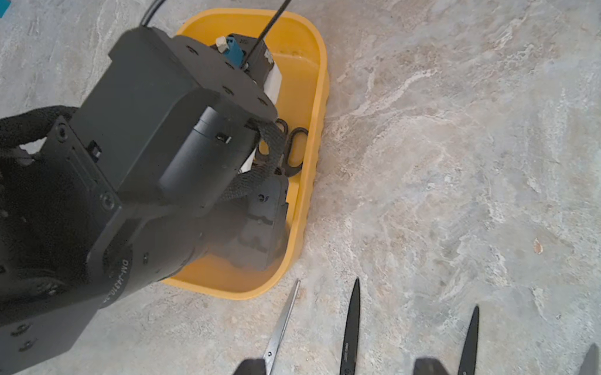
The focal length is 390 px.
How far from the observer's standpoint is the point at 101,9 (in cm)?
53.4

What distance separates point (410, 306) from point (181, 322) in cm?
23.7

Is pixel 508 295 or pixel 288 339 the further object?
pixel 288 339

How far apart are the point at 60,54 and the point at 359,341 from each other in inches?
20.01

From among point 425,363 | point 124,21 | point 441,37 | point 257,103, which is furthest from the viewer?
point 124,21

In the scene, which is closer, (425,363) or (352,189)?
(425,363)

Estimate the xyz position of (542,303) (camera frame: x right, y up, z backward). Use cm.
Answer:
(21.0, -9.3, -33.0)

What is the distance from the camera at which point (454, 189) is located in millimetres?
364

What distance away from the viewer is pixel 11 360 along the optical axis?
0.166 metres

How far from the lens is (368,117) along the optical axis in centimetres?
39.8

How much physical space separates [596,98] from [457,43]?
13.5cm

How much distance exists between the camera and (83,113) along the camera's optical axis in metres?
0.180

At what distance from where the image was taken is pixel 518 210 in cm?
34.4

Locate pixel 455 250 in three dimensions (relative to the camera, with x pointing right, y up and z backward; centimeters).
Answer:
(14.4, -5.4, -35.7)

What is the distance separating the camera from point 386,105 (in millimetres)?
394

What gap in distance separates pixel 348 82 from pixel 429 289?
20.9 cm

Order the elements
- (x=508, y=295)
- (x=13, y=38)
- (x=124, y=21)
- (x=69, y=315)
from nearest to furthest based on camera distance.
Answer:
1. (x=69, y=315)
2. (x=508, y=295)
3. (x=124, y=21)
4. (x=13, y=38)

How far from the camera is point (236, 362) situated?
16.28 inches

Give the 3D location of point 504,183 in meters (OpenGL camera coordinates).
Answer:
(0.190, 0.003, -0.350)

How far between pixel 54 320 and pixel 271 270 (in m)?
0.195

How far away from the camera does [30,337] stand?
0.163 m

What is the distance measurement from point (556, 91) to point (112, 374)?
524 mm

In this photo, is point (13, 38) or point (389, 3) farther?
point (13, 38)
